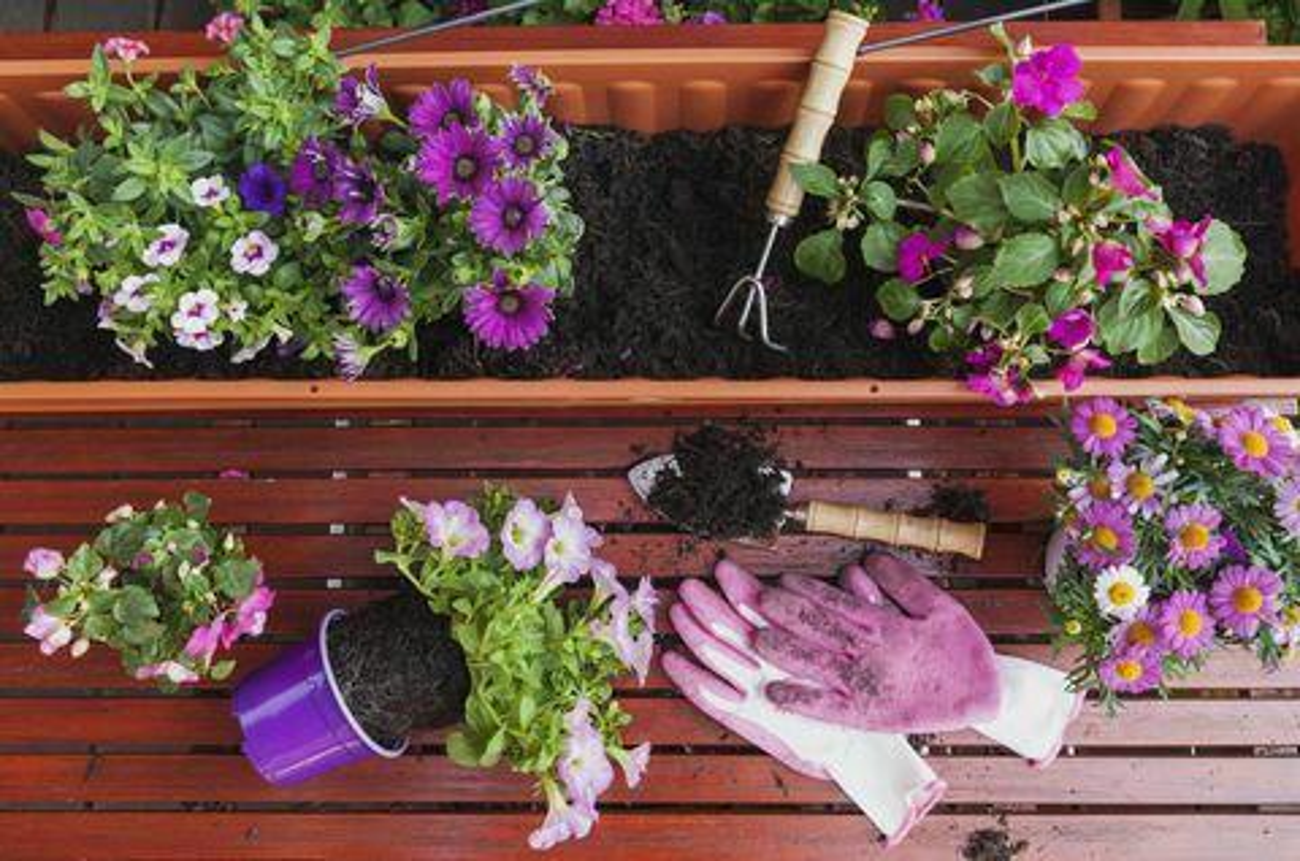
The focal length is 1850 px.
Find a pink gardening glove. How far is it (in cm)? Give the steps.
Position in the image: (878, 653)
Endpoints: (724, 588), (998, 680)
Apparent size = √((998 − 724)² + (680 − 588)²) = 289 px
Physical size ≈ 19.1 cm
Depth = focal length × physical size ÷ apparent size = 1850 × 19.1 ÷ 289 = 122.3 cm
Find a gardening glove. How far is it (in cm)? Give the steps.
Position in the image: (786, 732)
Endpoints: (673, 624), (922, 816)
Apparent size = √((922 − 673)² + (816 − 624)²) = 314 px
Physical size ≈ 20.7 cm
Depth = focal length × physical size ÷ apparent size = 1850 × 20.7 ÷ 314 = 122.0 cm
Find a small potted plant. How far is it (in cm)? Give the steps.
Position in the image: (469, 661)
Endpoints: (236, 710), (648, 618)
Apparent size = √((648 − 236)² + (710 − 618)²) = 422 px
Physical size ≈ 25.9 cm
Depth = focal length × physical size ÷ apparent size = 1850 × 25.9 ÷ 422 = 113.5 cm
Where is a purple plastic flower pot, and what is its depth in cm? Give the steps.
Position in the image: (301, 716)
Endpoints: (285, 651), (315, 775)
Apparent size = √((315 − 285)² + (775 − 651)²) = 128 px
Physical size ≈ 8.0 cm
Depth = focal length × physical size ÷ apparent size = 1850 × 8.0 ÷ 128 = 115.6 cm
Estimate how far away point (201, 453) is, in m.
1.257
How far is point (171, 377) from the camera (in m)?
1.201
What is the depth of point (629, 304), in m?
1.207
